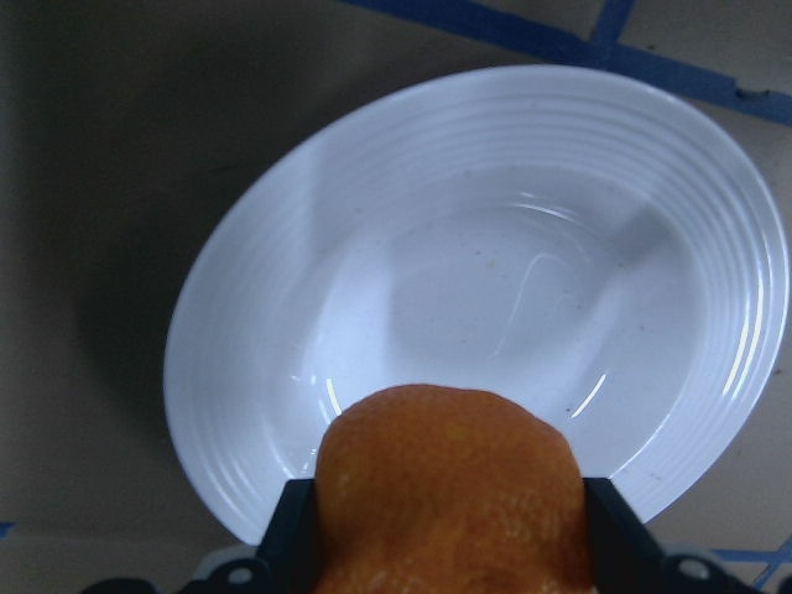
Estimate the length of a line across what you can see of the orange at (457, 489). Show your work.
Actual size ≈ 6.8 cm
Endpoints: (317, 489), (582, 489)
Size in pixels = 582 − 317 = 265 px
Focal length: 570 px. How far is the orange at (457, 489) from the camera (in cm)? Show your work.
Depth = focal length × actual size ÷ size in pixels = 570 × 6.8 ÷ 265 = 14.6 cm
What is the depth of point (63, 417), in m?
0.22
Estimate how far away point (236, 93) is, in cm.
17.5
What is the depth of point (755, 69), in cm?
19.8
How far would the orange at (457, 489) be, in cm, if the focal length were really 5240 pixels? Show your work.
Depth = focal length × actual size ÷ size in pixels = 5240 × 6.8 ÷ 265 = 134.5 cm
